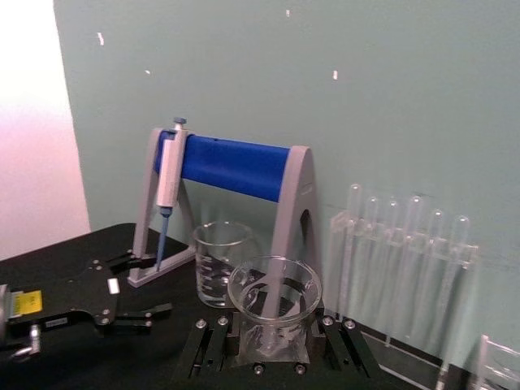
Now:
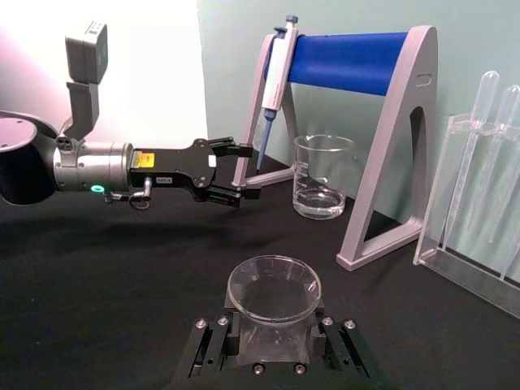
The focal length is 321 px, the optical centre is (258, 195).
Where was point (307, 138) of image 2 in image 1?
[205, 226]
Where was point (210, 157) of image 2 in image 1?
[111, 281]
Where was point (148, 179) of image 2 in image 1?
[35, 327]
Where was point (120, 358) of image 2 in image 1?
out of view
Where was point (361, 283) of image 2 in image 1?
hidden
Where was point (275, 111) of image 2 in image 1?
[171, 207]
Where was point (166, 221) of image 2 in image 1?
[55, 348]
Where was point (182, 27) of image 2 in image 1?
[50, 100]
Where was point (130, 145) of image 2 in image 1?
[5, 288]
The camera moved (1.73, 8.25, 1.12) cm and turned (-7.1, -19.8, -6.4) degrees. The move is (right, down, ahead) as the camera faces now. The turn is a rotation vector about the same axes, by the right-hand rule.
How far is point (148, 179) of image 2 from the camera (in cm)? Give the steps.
Same point in image 1: (35, 327)
Lens distortion: small
Without the rotation = (35, 327) rotated by (7.1, 19.8, 6.4) degrees = (168, 251)
Parallax in y = 251 - 179 = 72 px
Pixels from centre = 251 - 195 = 56 px
Depth = (focal length · move down - pixels from centre · move ahead) / parallax = (321 · 8.25 - 56 · 1.12) / 72 = (2648.25 - 62.72) / 72 = 2585.53 / 72 = 35.9 cm
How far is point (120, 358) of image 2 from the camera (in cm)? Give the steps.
Same point in image 1: out of view, so can't triangulate
Estimated depth ≈ 27.9 cm
